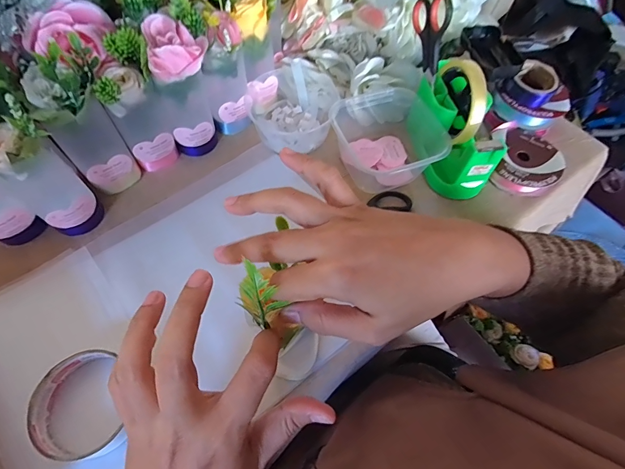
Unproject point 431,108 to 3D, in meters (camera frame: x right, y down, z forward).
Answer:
(0.136, -0.144, 0.402)

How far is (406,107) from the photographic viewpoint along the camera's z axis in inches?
18.01

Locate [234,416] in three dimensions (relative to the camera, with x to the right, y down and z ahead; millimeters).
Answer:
(-40, 93, 179)

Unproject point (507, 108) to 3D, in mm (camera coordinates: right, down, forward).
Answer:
(261, -168, 471)

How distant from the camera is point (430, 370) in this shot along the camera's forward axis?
390mm

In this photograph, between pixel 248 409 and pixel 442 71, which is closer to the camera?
pixel 248 409

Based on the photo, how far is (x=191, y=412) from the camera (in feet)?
0.567

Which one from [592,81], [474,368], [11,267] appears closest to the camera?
[474,368]

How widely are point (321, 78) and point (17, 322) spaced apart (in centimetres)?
42.6

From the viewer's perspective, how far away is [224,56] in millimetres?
368

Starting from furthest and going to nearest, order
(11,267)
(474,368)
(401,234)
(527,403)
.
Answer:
(11,267)
(474,368)
(527,403)
(401,234)

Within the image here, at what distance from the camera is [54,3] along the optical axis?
1.044 ft

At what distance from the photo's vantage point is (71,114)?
1.027ft

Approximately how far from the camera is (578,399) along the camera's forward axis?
0.237 metres

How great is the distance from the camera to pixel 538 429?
220 millimetres

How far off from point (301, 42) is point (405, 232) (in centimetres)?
37.6

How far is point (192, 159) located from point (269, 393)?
0.289 m

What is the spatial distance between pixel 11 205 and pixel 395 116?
43.9 centimetres

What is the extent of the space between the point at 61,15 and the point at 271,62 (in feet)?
0.710

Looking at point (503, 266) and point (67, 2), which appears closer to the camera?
point (503, 266)

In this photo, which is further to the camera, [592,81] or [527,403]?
[592,81]

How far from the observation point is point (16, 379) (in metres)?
0.302

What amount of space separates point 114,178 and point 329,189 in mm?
290
